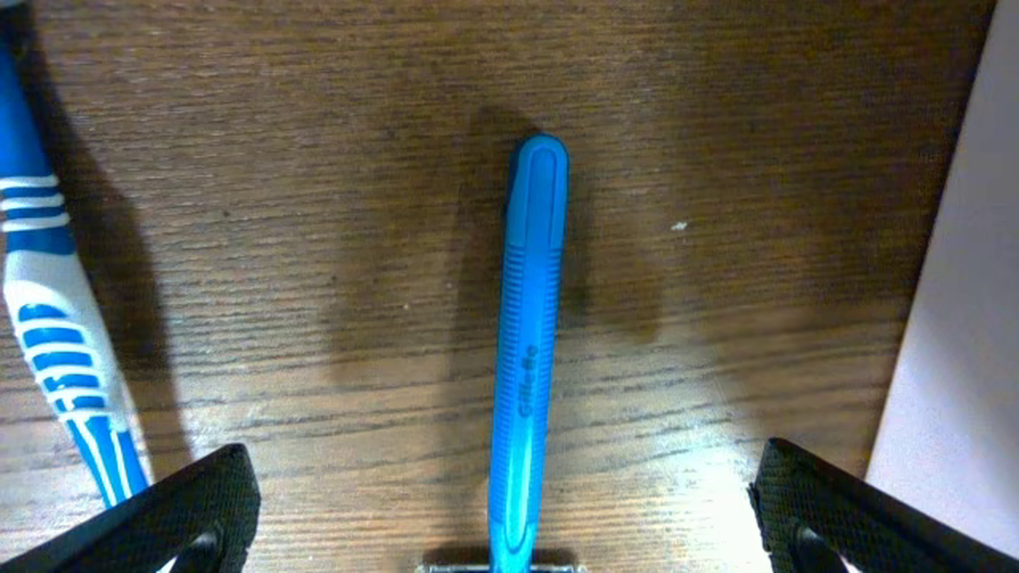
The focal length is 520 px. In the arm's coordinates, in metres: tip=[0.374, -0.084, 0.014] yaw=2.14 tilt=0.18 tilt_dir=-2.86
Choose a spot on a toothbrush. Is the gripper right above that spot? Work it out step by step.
Toothbrush: at (58, 319)
Going straight down, the gripper lands at: (504, 440)
Offset right in the picture ≈ -0.080 m
Offset up in the picture ≈ 0.027 m
Picture right, in the arm's axes = (cos(yaw), sin(yaw)) = (cos(2.14), sin(2.14)) = (-0.539, 0.842)
Picture up, in the arm's axes = (-sin(yaw), cos(yaw)) = (-0.842, -0.539)
Move = offset right × picture right + offset up × picture up = -0.080 × (-0.539, 0.842) + 0.027 × (-0.842, -0.539) = (0.020, -0.082) m
Target = tip + move = (0.374, -0.084) + (0.020, -0.082) = (0.394, -0.166) m
Length of the move = √(0.020² + (-0.082)²) = 0.084 m
Lined up (within 0.02 m)? 0.084 ≥ 0.02, so no
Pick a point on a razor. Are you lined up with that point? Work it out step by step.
Razor: at (534, 350)
Going straight down, the gripper lands at: (504, 440)
Offset right in the picture ≈ 0.006 m
Offset up in the picture ≈ 0.020 m
Picture right, in the arm's axes = (cos(yaw), sin(yaw)) = (cos(2.14), sin(2.14)) = (-0.539, 0.842)
Picture up, in the arm's axes = (-sin(yaw), cos(yaw)) = (-0.842, -0.539)
Move = offset right × picture right + offset up × picture up = 0.006 × (-0.539, 0.842) + 0.020 × (-0.842, -0.539) = (-0.020, -0.006) m
Target = tip + move = (0.374, -0.084) + (-0.020, -0.006) = (0.354, -0.090) m
Length of the move = √((-0.020)² + (-0.006)²) = 0.021 m
Lined up (within 0.02 m)? 0.021 ≥ 0.02, so no
